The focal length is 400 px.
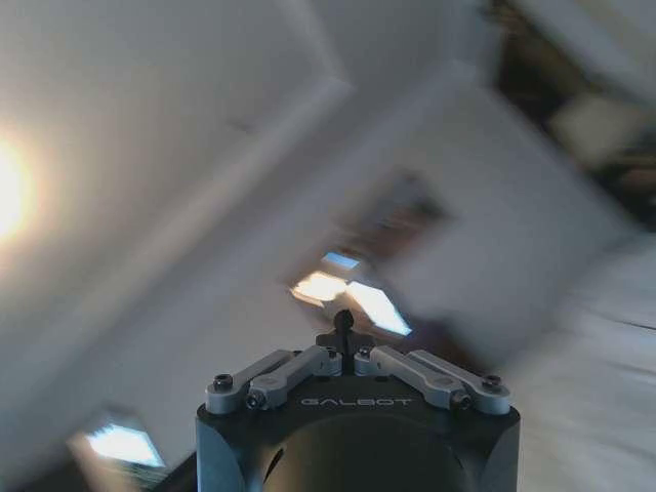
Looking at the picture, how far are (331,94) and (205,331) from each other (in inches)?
85.20

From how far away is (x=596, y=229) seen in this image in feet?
9.48

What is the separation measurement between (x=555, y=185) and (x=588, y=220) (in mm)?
350

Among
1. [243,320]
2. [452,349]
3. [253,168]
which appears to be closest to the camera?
[253,168]

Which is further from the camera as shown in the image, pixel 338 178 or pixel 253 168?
pixel 338 178

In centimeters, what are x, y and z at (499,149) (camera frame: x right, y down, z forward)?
(136.0, -77.6, 309.2)

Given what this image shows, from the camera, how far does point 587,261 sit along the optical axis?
9.561 ft

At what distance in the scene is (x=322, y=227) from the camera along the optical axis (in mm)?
3279

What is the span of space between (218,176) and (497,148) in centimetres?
211.7

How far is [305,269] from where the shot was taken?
3299mm

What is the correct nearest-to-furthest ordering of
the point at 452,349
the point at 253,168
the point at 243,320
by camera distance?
the point at 253,168, the point at 452,349, the point at 243,320

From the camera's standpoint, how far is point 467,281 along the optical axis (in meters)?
3.10

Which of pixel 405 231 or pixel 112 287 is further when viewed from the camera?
pixel 405 231

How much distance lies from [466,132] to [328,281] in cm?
160.7

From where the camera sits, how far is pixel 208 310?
132.03 inches

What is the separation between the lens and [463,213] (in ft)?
10.30

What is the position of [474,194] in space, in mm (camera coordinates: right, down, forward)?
(1173, -431, 3129)

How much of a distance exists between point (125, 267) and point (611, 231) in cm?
333.1

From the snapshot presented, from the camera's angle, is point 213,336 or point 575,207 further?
point 213,336

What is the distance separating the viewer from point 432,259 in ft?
10.33

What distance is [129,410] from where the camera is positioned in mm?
3410

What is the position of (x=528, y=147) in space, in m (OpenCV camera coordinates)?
(1.554, -0.778, 3.033)

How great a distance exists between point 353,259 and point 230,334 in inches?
47.10
